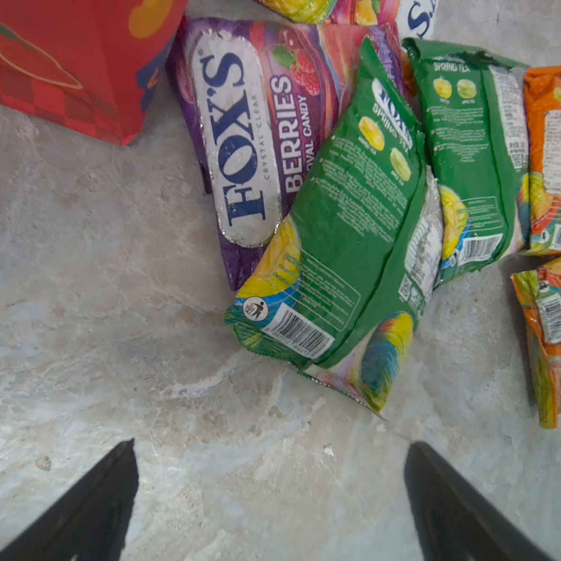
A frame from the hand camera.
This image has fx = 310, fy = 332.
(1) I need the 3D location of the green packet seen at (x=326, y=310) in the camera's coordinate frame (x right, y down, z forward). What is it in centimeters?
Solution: (2.6, 1.4, 15.5)
